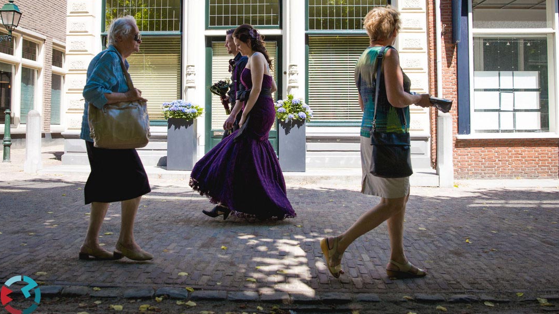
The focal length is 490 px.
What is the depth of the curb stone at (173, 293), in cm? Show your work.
Edge pixels: (155, 292), (188, 294)
True size ≈ 20.3 cm
Apparent size = sqrt((188 - 155)^2 + (294 - 292)^2) = 33 px
Distance from the camera = focal length * true size / apparent size = 490 * 20.3 / 33 = 301.4 cm
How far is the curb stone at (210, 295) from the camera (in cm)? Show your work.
Edge pixels: (190, 294), (226, 296)
True size ≈ 22.7 cm
Apparent size = sqrt((226 - 190)^2 + (296 - 294)^2) = 36 px
Distance from the camera = focal length * true size / apparent size = 490 * 22.7 / 36 = 309.0 cm
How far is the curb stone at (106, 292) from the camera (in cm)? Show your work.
Edge pixels: (90, 293), (121, 293)
True size ≈ 19.4 cm
Apparent size = 121 - 90 = 31 px
Distance from the camera = focal length * true size / apparent size = 490 * 19.4 / 31 = 306.6 cm
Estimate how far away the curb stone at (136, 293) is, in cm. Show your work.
Edge pixels: (123, 293), (154, 292)
True size ≈ 19.3 cm
Apparent size = sqrt((154 - 123)^2 + (293 - 292)^2) = 31 px
Distance from the camera = focal length * true size / apparent size = 490 * 19.3 / 31 = 305.1 cm
